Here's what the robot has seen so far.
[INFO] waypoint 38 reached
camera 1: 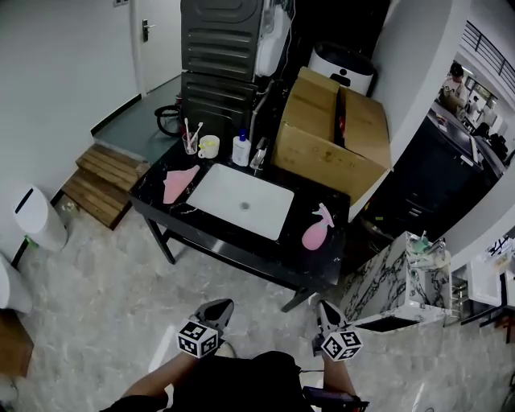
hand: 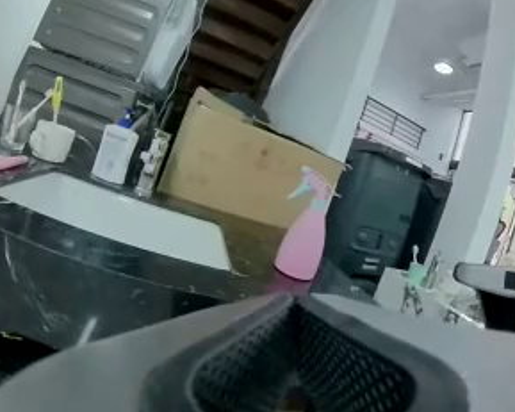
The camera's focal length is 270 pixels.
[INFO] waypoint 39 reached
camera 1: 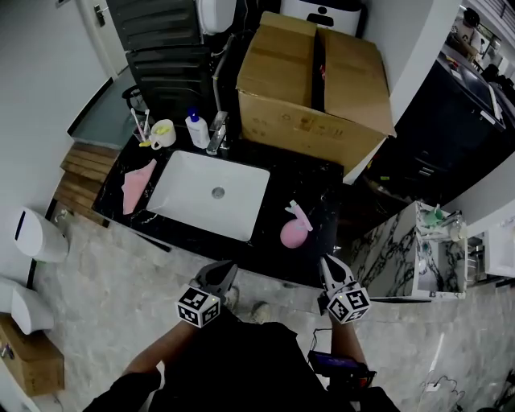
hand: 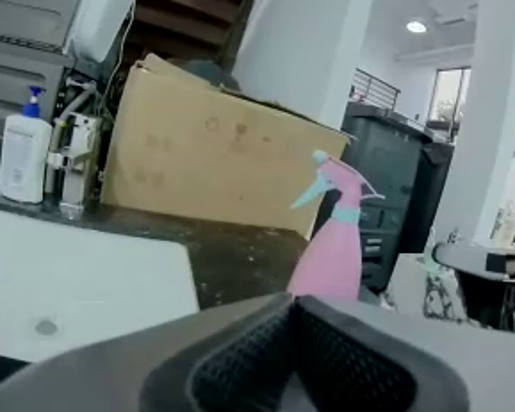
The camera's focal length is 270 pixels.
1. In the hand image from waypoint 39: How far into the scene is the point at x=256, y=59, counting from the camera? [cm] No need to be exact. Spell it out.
one hundred seventy centimetres
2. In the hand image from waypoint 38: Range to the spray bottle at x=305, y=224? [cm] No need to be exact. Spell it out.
fifty-one centimetres
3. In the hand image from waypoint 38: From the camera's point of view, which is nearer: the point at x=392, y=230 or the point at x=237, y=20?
the point at x=392, y=230
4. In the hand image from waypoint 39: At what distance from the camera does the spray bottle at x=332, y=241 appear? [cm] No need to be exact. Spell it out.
twenty-nine centimetres
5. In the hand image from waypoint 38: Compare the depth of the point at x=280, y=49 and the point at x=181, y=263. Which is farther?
the point at x=280, y=49
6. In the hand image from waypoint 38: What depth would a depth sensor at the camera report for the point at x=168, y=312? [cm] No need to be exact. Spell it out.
thirty-four centimetres
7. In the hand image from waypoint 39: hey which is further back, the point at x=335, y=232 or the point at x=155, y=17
the point at x=155, y=17
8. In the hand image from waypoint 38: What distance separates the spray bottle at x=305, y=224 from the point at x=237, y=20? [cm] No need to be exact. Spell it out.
two hundred sixteen centimetres
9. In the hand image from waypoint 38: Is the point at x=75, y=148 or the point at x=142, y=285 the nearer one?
the point at x=142, y=285
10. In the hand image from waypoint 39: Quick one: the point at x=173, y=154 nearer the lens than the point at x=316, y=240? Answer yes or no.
no
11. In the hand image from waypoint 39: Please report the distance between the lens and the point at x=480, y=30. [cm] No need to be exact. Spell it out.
ninety-six centimetres
